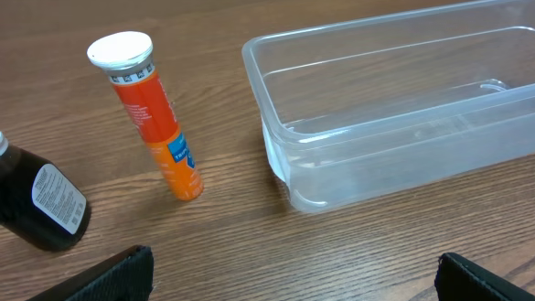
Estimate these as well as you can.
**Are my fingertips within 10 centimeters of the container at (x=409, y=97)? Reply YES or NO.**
NO

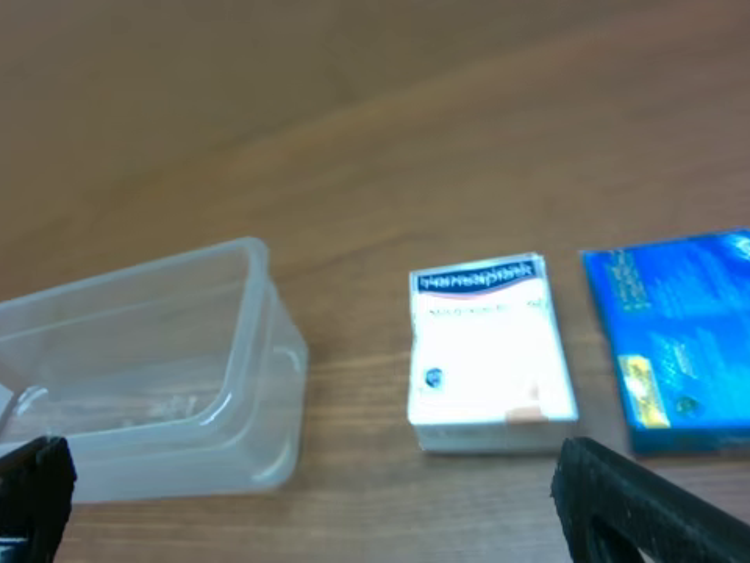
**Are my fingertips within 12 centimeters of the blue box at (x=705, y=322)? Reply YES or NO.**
NO

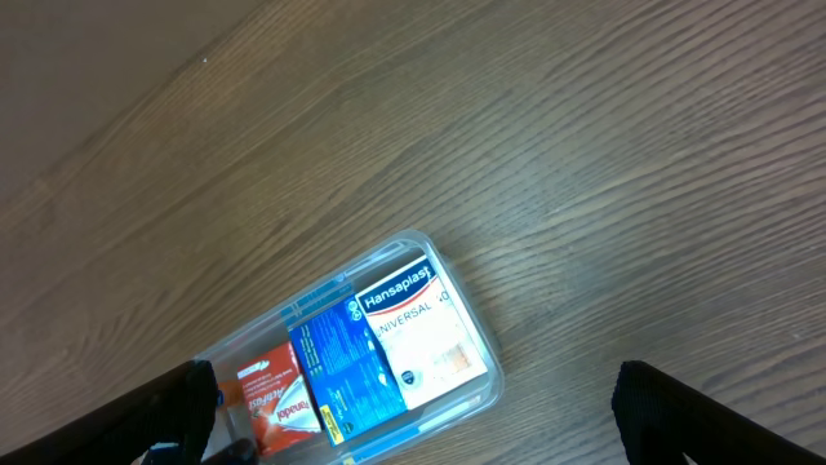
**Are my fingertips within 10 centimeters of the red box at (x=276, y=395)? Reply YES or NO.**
NO

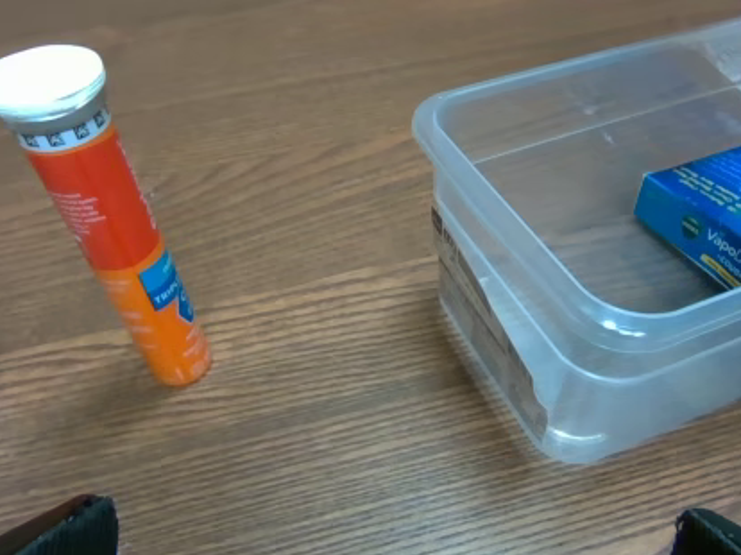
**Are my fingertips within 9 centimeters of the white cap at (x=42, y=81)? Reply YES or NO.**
NO

